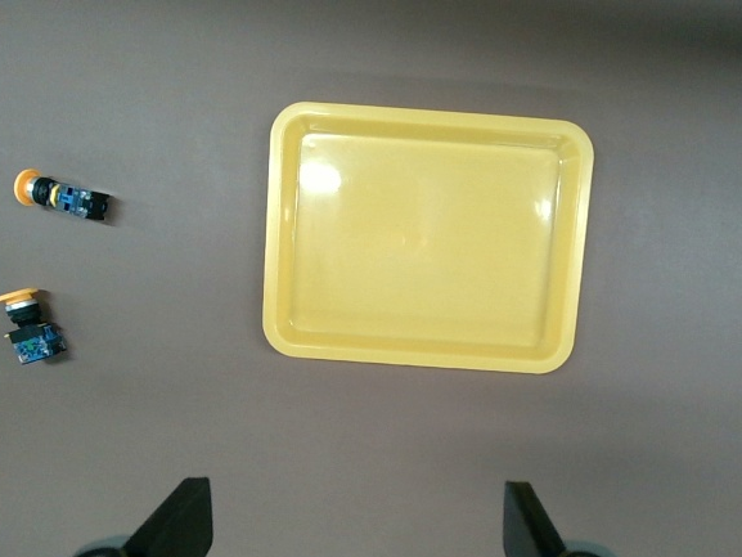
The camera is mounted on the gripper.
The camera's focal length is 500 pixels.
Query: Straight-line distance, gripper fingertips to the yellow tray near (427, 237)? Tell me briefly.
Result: 0.41 metres in a straight line.
